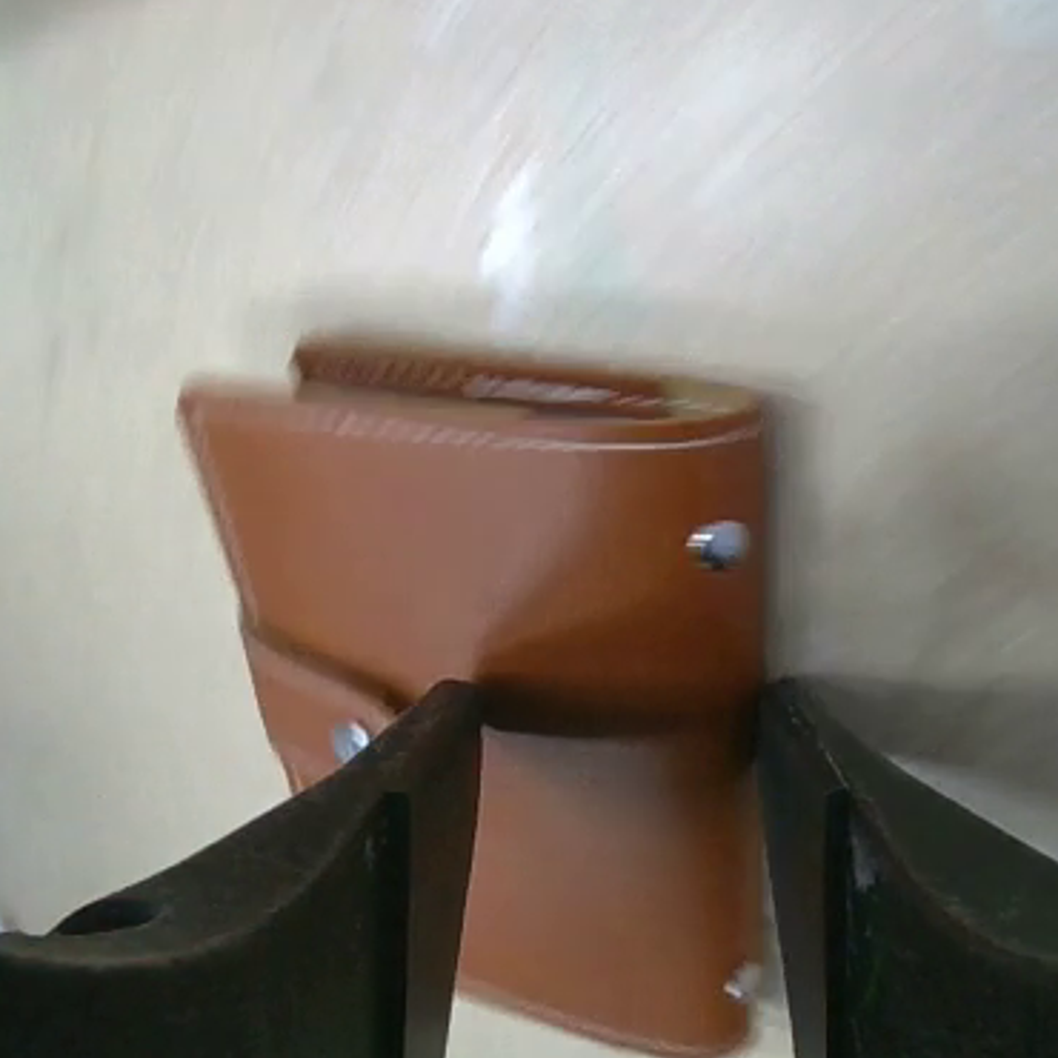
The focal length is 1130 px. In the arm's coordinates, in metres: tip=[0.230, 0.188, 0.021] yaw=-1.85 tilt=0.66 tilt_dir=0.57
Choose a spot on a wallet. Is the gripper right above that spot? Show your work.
Wallet: at (530, 527)
Spot straight below the gripper: (619, 703)
Gap right in the image ≈ -0.009 m
Gap up in the image ≈ 0.025 m
Image right, in the arm's axes = (cos(yaw), sin(yaw)) = (cos(-1.85), sin(-1.85)) = (-0.276, -0.961)
Image up, in the arm's axes = (-sin(yaw), cos(yaw)) = (0.961, -0.276)
Move = gap right × image right + gap up × image up = -0.009 × (-0.276, -0.961) + 0.025 × (0.961, -0.276) = (0.027, 0.002) m
Goal = tip + move = (0.230, 0.188) + (0.027, 0.002) = (0.257, 0.190) m
Length of the move = √(0.027² + 0.002²) = 0.027 m
Lined up (within 0.02 m)? 0.027 ≥ 0.02, so no
